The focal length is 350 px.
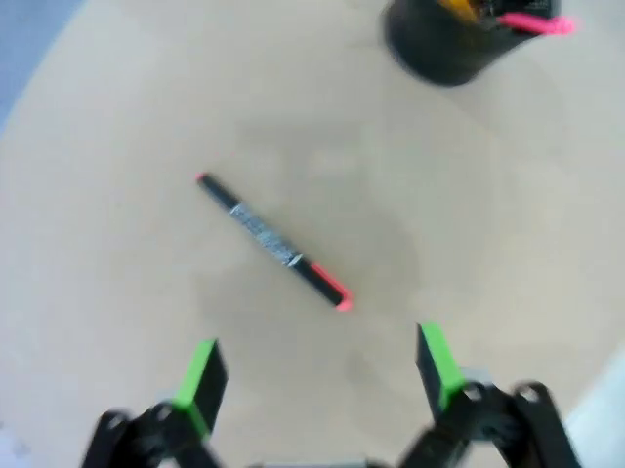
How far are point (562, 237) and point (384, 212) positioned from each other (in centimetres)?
15.4

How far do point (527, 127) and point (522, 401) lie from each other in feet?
0.722

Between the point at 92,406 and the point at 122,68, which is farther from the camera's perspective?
the point at 92,406

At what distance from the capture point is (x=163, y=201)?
238 millimetres

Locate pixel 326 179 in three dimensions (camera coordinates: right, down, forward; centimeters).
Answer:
(0.8, -4.0, 23.5)

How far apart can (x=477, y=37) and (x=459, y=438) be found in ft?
0.565

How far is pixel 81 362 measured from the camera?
262 millimetres

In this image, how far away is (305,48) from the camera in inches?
8.68

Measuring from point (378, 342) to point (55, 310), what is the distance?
281mm

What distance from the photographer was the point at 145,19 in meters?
0.215

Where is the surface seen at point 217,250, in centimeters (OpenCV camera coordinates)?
(-6.8, 0.7, 24.3)

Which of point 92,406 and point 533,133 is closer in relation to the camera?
point 533,133

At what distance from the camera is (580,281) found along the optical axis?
243 mm

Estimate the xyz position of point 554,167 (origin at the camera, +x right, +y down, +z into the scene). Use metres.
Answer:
(0.188, -0.057, 0.230)

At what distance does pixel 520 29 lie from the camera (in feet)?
0.423

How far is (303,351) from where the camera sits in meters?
0.254

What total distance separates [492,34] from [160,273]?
0.852ft

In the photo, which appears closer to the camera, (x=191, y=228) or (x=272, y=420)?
(x=191, y=228)

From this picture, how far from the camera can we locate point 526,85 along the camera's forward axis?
22.1cm

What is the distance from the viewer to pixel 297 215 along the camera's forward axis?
0.239 meters

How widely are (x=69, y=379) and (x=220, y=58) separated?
31.8 centimetres
